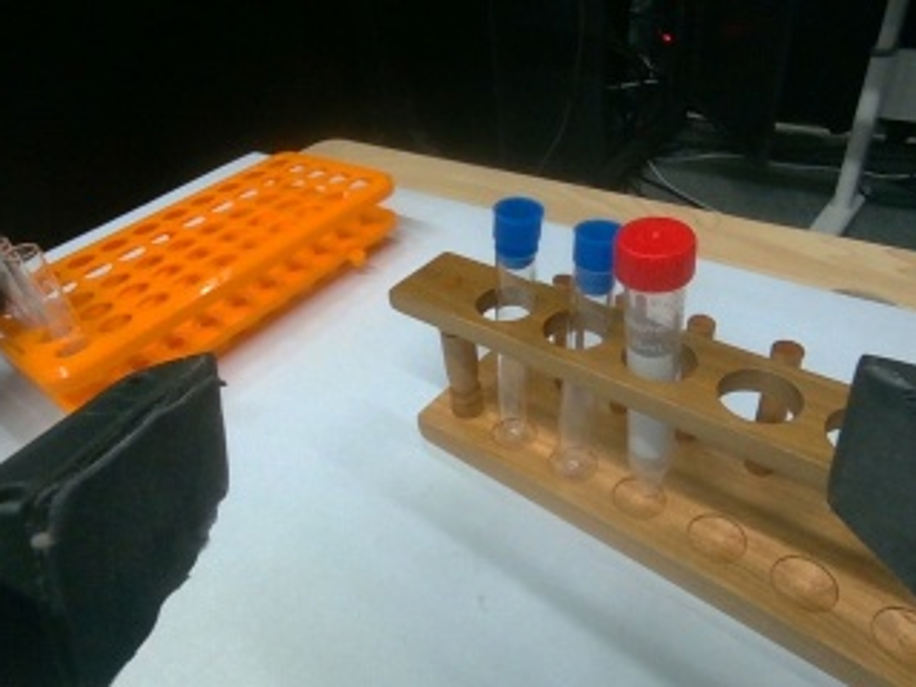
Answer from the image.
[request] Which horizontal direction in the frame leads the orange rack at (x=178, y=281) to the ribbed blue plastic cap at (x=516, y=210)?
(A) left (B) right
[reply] (B) right
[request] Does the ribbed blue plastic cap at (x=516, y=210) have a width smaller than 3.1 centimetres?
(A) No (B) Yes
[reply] (B) Yes
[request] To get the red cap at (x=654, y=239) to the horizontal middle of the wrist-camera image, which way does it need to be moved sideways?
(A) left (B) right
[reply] (A) left
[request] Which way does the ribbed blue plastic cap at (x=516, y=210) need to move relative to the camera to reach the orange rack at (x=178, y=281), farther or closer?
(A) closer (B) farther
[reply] (B) farther
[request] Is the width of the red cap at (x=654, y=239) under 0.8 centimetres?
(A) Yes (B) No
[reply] (B) No
